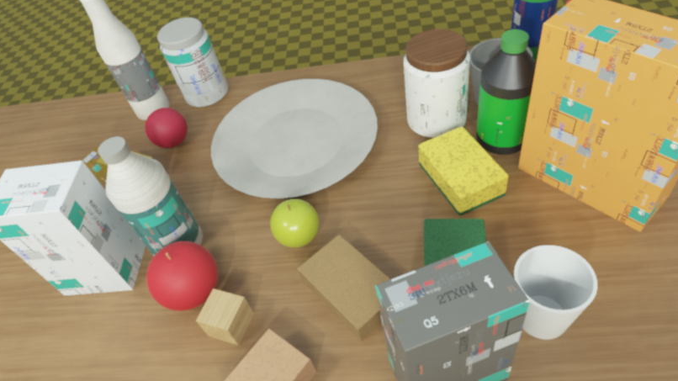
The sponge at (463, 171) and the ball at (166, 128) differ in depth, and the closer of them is the sponge.
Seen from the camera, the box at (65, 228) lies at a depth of 21 inches.
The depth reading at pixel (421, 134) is 29 inches.
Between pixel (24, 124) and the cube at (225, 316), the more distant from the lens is pixel (24, 124).
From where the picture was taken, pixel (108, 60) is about 30 inches away.
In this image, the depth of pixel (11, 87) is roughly 89 inches.
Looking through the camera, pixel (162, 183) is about 23 inches away.
